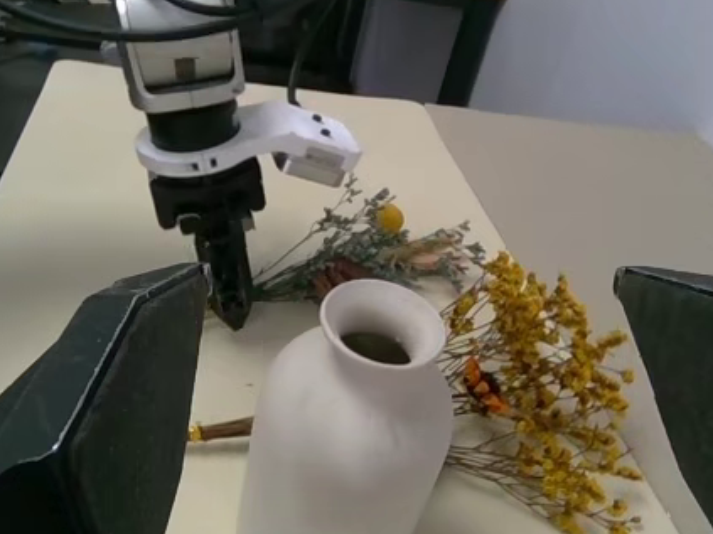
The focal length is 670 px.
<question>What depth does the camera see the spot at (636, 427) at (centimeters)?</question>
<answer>Roughly 41.9 centimeters from the viewpoint.</answer>
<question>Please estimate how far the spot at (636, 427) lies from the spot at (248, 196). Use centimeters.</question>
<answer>approx 27.6 centimeters</answer>
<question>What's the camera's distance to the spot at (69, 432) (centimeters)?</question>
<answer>6.0 centimeters or so.</answer>
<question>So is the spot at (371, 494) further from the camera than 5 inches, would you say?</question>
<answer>Yes</answer>
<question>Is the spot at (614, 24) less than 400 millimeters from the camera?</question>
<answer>No</answer>
